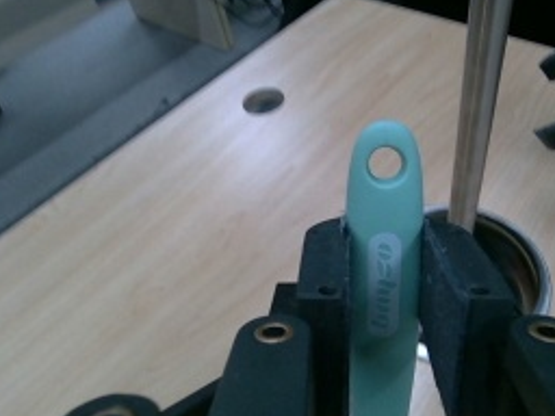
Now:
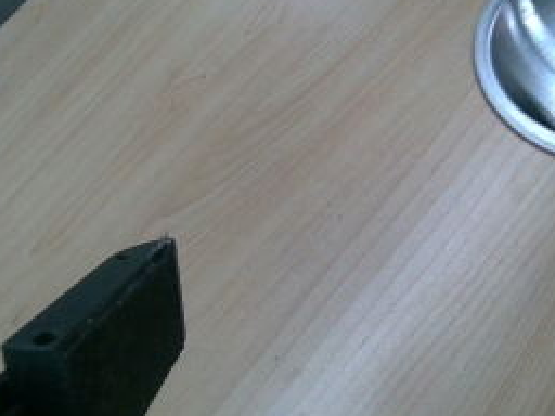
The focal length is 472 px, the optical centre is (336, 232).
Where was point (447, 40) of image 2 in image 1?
hidden
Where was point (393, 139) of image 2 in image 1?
hidden
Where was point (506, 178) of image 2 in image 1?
hidden
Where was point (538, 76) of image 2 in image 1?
hidden
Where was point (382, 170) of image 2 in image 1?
hidden
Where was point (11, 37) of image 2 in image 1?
[5, 248]
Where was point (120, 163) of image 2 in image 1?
[85, 356]
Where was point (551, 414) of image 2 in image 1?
out of view
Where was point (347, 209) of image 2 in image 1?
hidden
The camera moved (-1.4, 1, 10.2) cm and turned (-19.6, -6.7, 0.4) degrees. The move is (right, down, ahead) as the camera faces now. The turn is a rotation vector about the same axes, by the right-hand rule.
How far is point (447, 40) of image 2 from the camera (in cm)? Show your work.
Match in image 1: hidden, so can't triangulate
Depth by eye ≈ 27.5 cm
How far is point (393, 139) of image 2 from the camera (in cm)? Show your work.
Match in image 1: hidden, so can't triangulate
Depth by eye ≈ 26.3 cm
